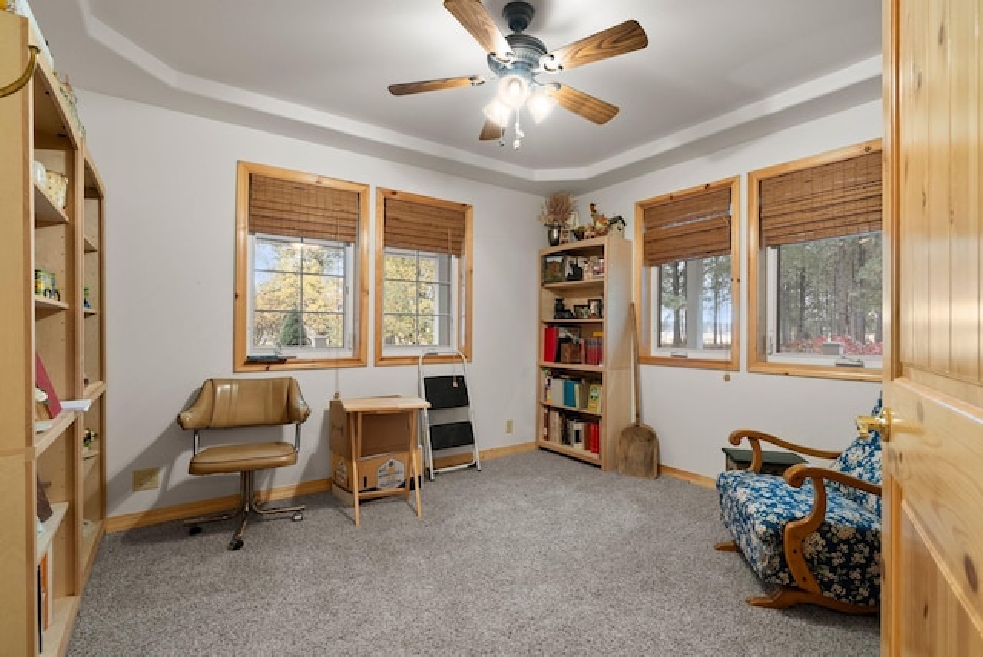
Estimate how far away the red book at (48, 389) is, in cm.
161.2
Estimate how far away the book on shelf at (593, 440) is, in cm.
415.2
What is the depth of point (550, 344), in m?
4.602
